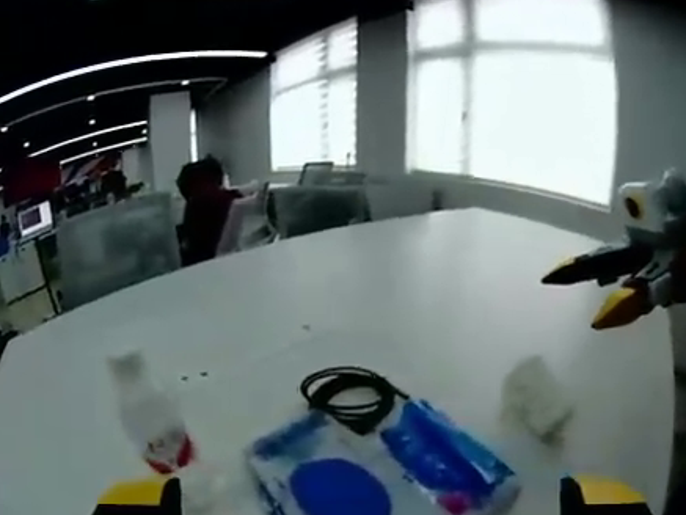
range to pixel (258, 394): 42 cm
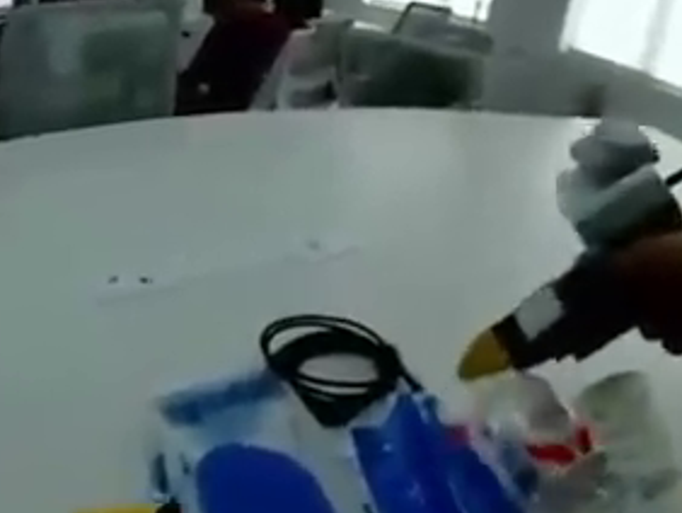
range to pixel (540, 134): 115 cm
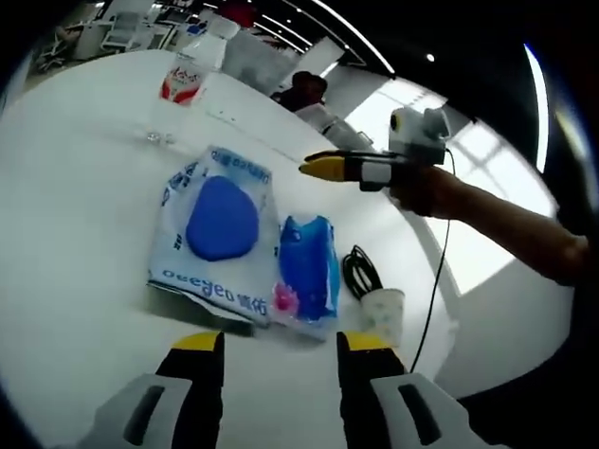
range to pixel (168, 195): 16 cm
